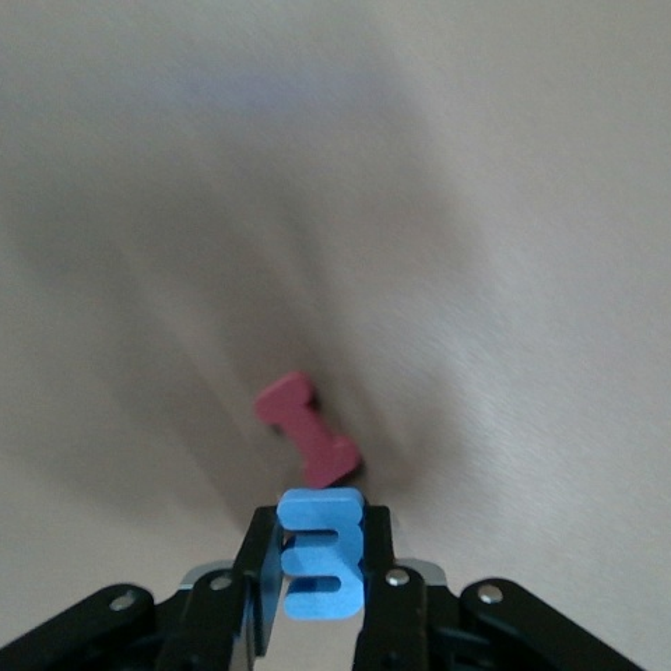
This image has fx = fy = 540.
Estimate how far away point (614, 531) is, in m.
0.164
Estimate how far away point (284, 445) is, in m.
0.159
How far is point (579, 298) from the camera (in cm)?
15.5
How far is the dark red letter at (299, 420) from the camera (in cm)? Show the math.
Physical size ≈ 3.4 cm
Edge pixels: (272, 382), (342, 480)
Size in the image = √((342 - 272)² + (480 - 382)²) = 120 px
Depth = focal length · physical size / size in the image = 540 · 3.4 / 120 = 15.3 cm
